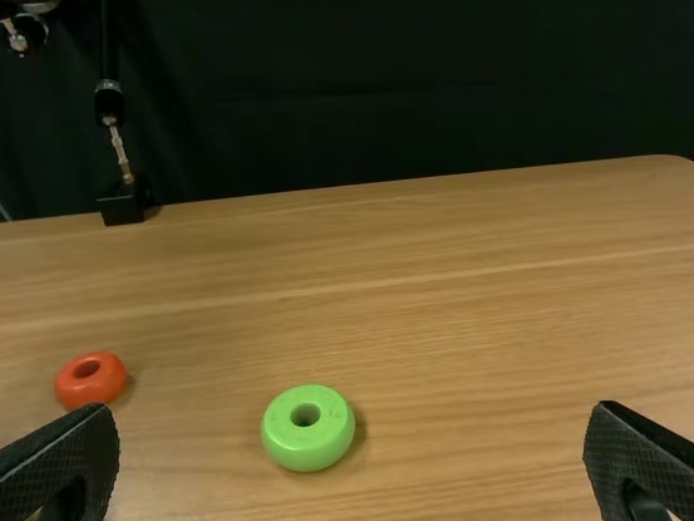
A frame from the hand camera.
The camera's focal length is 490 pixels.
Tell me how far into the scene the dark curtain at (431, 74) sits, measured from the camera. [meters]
0.671 meters
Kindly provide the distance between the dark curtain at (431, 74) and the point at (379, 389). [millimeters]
502 millimeters
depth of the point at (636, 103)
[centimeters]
69.8 centimeters
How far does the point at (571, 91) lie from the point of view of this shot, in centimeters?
68.7 centimeters
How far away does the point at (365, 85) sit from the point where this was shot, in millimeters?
676 millimeters
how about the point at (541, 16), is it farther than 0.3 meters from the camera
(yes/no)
yes
